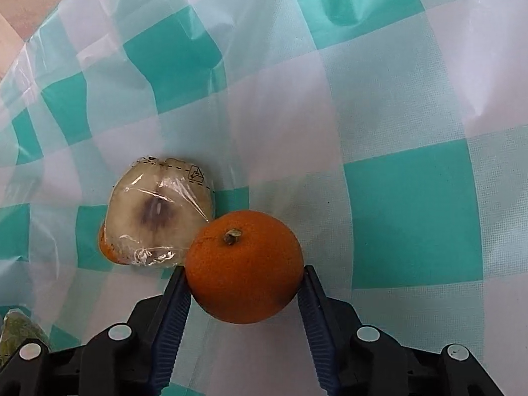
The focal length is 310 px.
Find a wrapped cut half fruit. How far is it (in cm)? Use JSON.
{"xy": [157, 223], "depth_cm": 16.3}
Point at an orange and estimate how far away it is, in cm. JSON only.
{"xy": [245, 268], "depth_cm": 10.1}
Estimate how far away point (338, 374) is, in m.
0.067
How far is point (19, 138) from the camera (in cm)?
27.8
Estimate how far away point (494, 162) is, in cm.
8.9
